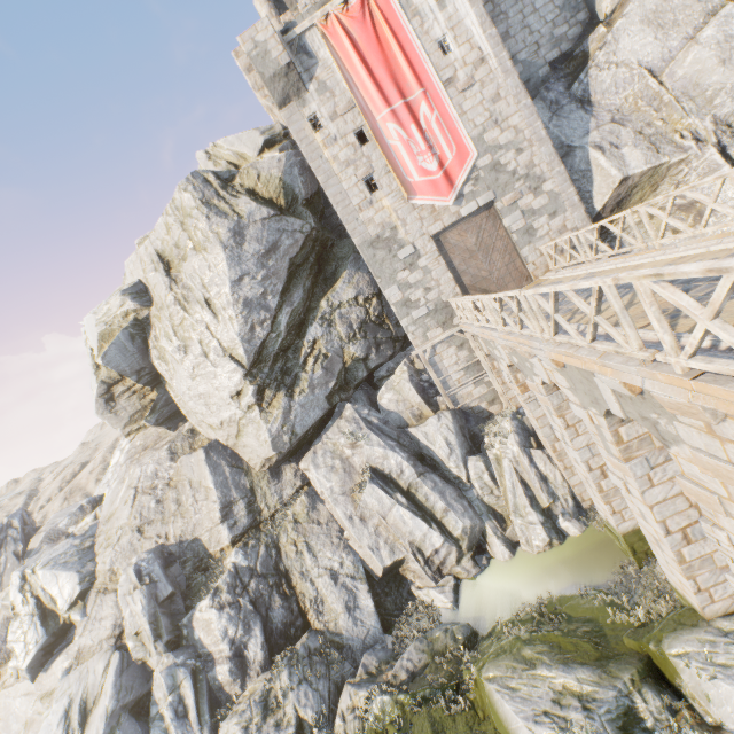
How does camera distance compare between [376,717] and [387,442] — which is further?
[387,442]

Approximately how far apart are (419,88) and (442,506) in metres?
17.0

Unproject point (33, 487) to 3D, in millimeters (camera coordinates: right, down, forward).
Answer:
(-41561, 15094, 45781)

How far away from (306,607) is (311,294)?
13818 mm

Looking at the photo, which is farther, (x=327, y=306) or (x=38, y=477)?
(x=38, y=477)

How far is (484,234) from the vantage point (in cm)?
1608

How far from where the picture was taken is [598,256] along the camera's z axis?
1179cm

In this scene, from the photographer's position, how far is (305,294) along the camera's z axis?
17.9 metres

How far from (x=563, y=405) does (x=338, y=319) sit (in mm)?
10781

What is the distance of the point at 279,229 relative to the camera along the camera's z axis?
17.4 metres

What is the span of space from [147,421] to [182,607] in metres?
10.3

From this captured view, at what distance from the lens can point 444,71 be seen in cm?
1500

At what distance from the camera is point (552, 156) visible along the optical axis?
1520cm

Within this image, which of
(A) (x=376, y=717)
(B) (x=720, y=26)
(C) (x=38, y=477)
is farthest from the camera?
(C) (x=38, y=477)

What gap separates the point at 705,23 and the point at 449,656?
24.0 m

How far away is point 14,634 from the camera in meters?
17.4

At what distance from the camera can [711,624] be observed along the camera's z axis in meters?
7.75

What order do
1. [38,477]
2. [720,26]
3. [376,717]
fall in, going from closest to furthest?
[376,717]
[720,26]
[38,477]

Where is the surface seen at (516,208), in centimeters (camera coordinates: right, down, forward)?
(638, -677, 1565)

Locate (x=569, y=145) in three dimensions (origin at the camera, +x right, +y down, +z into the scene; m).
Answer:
(8.98, -9.85, 16.28)

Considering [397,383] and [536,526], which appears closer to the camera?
[536,526]

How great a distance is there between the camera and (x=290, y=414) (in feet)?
55.9

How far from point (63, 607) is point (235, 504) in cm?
955
